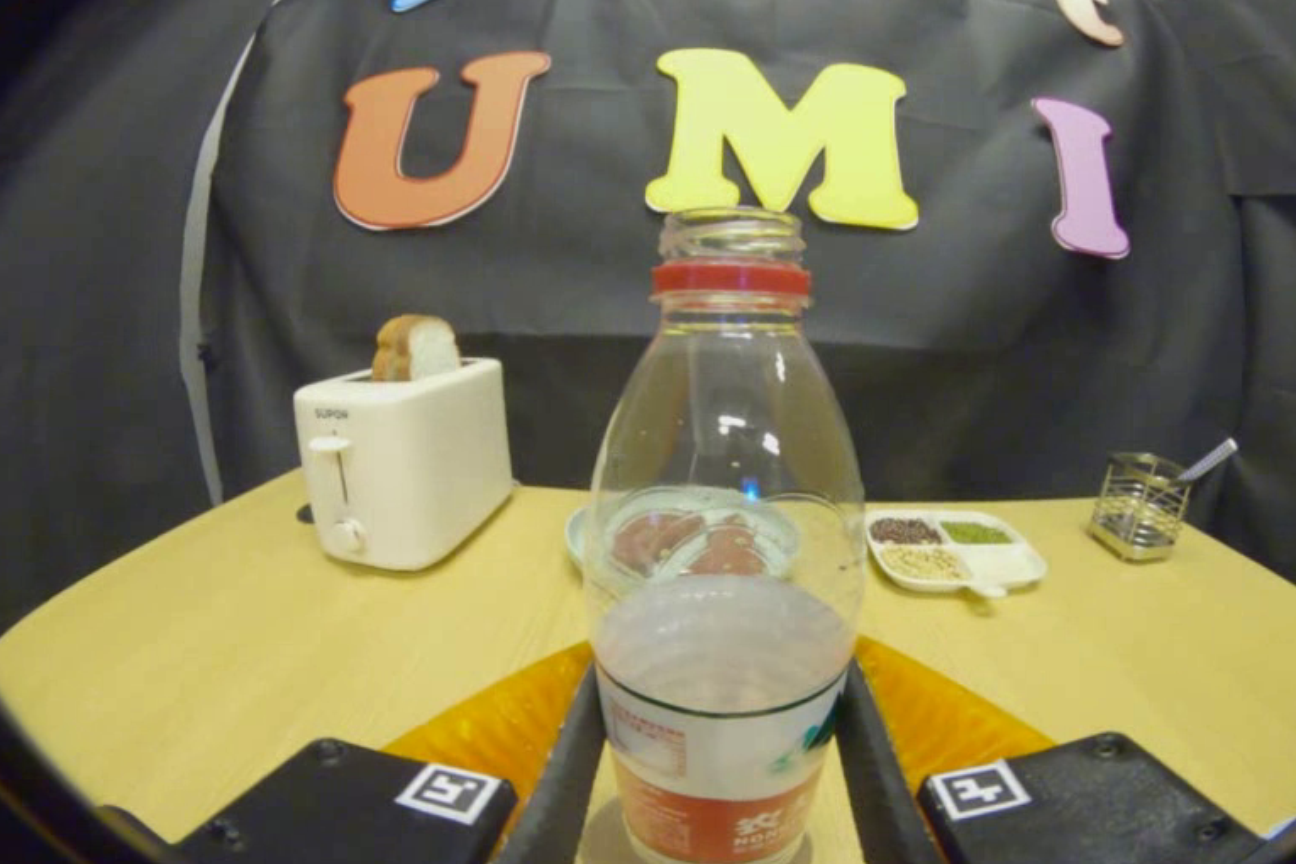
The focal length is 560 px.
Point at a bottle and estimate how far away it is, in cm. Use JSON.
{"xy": [725, 512], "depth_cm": 9.8}
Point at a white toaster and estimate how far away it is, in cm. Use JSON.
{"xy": [402, 436], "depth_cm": 35.7}
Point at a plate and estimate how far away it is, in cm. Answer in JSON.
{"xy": [944, 551], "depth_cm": 47.2}
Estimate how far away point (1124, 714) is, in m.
0.243
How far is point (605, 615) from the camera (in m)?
0.106
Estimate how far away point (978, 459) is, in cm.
70.2
